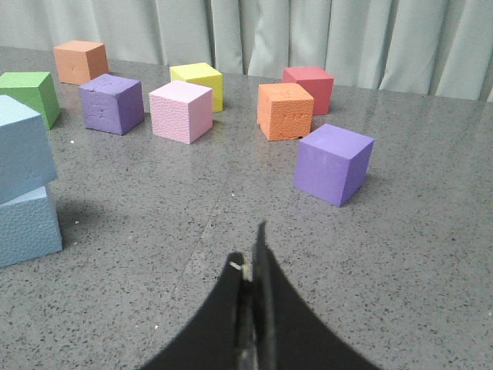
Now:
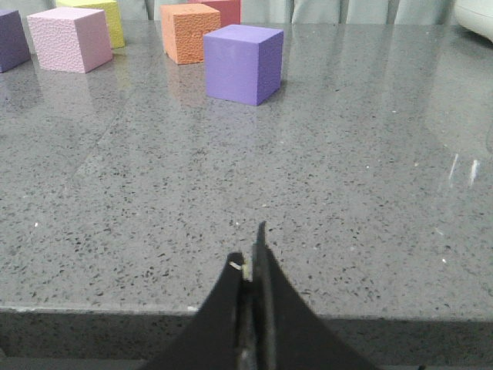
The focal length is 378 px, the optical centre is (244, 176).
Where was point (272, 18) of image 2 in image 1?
[360, 82]
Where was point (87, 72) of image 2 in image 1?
[191, 143]
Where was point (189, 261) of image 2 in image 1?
out of view
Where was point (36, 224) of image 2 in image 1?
[156, 327]
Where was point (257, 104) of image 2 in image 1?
[340, 205]
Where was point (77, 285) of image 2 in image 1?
out of view
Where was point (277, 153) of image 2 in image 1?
[356, 275]
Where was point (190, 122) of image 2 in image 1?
[278, 220]
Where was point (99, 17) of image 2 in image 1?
[207, 96]
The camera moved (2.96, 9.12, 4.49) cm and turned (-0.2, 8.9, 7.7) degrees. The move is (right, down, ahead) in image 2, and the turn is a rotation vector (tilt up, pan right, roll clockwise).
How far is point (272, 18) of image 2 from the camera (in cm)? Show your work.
Same point in image 1: (360, 82)
Lens distortion: small
Without the rotation = (360, 82) rotated by (0.2, -8.9, -7.7) degrees = (285, 73)
Disparity in y = 73 − 18 = 55 px
Pixels from centre = 73 − 176 = -103 px
Depth = (focal length × move down − pixels from centre × move ahead) / disparity = (378 × 9.12 − (-103) × 4.49) / 55 = (3447.36 − (-462.47)) / 55 = 3909.83 / 55 = 71.1 cm
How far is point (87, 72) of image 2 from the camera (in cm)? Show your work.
Same point in image 1: (191, 143)
Lens distortion: small
Without the rotation = (191, 143) rotated by (0.2, -8.9, -7.7) degrees = (125, 152)
Disparity in y = 152 − 72 = 80 px
Pixels from centre = 152 − 176 = -24 px
Depth = (focal length × move down − pixels from centre × move ahead) / disparity = (378 × 9.12 − (-24) × 4.49) / 80 = (3447.36 − (-107.76)) / 80 = 3555.12 / 80 = 44.4 cm
